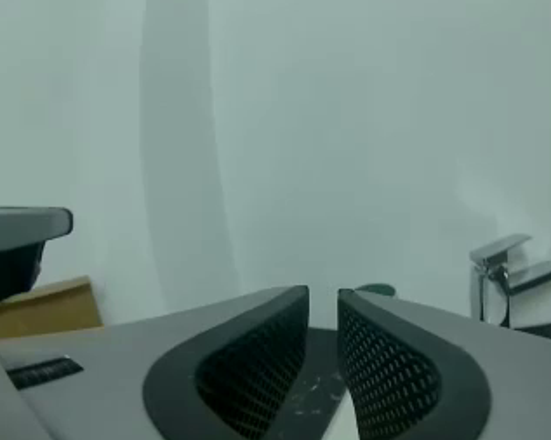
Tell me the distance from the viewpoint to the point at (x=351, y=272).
Depth: 570 millimetres.
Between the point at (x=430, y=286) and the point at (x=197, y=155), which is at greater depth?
The point at (x=197, y=155), it's more distant.
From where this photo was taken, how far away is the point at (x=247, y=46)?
I'd estimate 594 millimetres.
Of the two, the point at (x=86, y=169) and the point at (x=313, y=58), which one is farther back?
The point at (x=86, y=169) is the farther one.
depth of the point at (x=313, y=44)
Around 503 millimetres.
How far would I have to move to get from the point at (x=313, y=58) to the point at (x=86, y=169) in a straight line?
The distance is about 701 millimetres.
